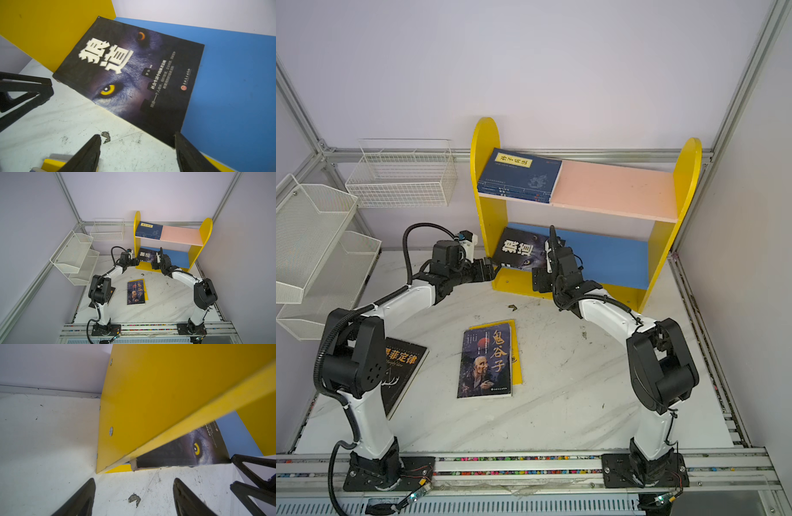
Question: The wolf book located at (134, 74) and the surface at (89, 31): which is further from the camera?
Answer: the surface at (89, 31)

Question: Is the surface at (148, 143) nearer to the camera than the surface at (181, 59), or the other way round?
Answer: the surface at (181, 59)

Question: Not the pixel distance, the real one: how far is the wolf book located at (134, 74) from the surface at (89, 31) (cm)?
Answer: approx. 13.9 cm

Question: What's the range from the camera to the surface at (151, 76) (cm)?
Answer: approx. 14.1 cm

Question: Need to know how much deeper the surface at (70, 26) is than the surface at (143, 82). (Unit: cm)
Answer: approx. 3.4 cm

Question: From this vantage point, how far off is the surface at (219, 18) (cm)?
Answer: approx. 23.4 cm

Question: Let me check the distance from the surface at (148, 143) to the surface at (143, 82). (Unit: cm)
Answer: approx. 17.0 cm

